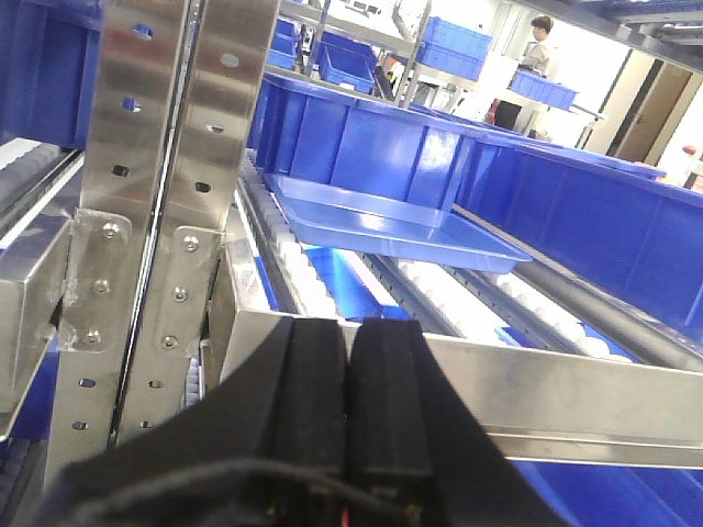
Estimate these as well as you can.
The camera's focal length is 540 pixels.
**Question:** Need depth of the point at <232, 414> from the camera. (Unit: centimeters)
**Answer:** About 7.7 cm from the camera.

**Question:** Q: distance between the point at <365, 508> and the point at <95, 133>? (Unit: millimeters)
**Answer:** About 362 mm.

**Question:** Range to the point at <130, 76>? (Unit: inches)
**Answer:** Its depth is about 14.2 in.

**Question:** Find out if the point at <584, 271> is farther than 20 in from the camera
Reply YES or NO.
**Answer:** YES

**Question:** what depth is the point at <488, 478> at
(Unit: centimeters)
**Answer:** Maybe 6.9 cm.

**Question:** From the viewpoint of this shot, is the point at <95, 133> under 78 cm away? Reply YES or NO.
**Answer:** YES

